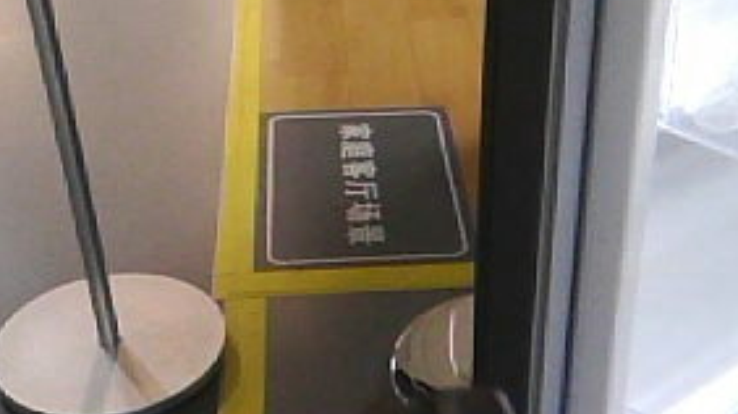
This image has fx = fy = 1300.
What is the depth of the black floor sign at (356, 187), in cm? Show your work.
Physical size ≈ 30.0 cm
Opposite edges: (263, 191), (462, 184)
Size in pixels = √((462 - 263)² + (191 - 184)²) = 199 px
Distance from the camera = focal length × physical size / size in pixels = 1300 × 30.0 / 199 = 196.0 cm
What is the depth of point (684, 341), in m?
0.842
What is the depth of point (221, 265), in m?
1.793
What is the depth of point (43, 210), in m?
1.919
